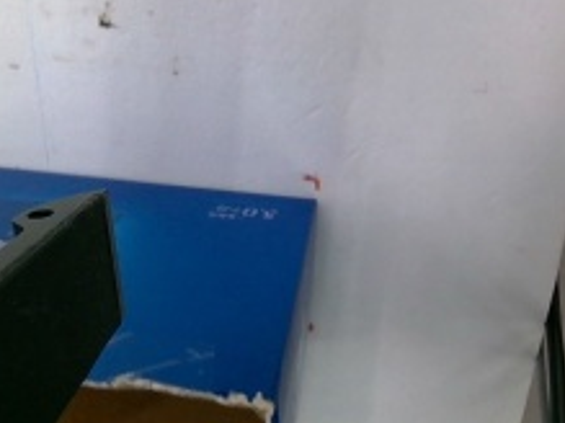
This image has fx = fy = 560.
Depth of the spot at pixel (267, 254) from the viewer? In inches, please.
=> roughly 9.9 inches
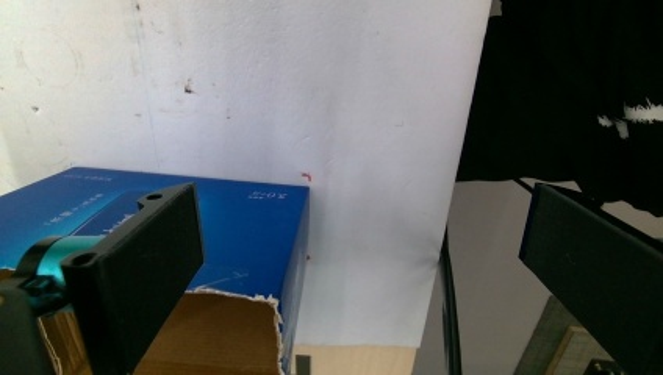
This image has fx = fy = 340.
Depth of the spot at pixel (108, 41) from the viewer? In inches, please.
=> roughly 11.7 inches
